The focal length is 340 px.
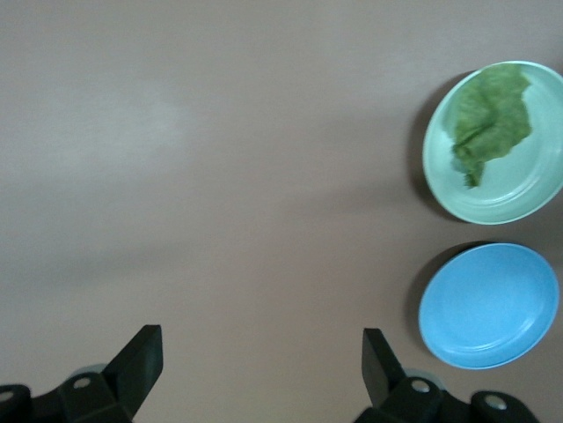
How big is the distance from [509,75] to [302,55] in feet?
0.798

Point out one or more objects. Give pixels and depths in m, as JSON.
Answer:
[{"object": "dark green lettuce", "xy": [490, 114], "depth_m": 0.410}, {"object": "mint green plate", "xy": [520, 207], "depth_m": 0.444}, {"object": "blue plate", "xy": [488, 304], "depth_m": 0.489}]

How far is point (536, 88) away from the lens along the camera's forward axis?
0.415m

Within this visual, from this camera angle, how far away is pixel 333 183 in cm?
44.6

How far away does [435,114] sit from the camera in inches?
15.90

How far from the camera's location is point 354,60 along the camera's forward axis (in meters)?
0.408

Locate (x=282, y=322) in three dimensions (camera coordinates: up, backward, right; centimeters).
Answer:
(-15.5, -49.4, -0.2)

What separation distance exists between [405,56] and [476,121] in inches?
4.59

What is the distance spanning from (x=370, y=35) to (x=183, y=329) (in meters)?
0.461

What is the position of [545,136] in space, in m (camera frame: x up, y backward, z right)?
(0.101, -0.431, 0.334)

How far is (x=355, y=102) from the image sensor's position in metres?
0.421

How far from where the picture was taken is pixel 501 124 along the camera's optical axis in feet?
1.358

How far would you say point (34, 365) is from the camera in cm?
49.8

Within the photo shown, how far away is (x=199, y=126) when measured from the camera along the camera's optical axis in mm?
421

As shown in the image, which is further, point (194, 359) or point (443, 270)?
point (194, 359)

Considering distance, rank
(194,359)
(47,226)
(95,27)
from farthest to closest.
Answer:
(194,359) → (47,226) → (95,27)

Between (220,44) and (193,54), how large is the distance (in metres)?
0.033
